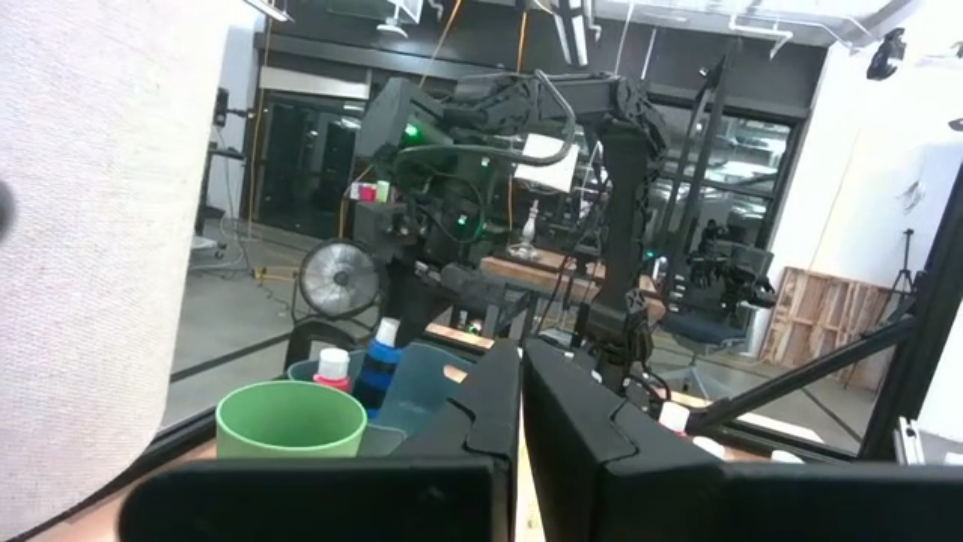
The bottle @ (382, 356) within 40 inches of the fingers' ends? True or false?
True.
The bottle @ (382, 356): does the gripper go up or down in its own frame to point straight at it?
Down.
